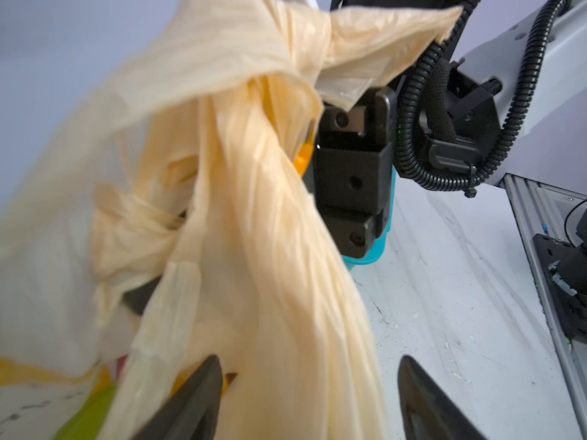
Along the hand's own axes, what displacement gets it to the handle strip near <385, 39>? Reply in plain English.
The hand-frame displacement from the fingertips to the handle strip near <385, 39> is 2.6cm to the right, 10.0cm up and 4.2cm forward.
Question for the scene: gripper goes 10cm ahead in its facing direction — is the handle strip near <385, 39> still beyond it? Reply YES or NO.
NO.
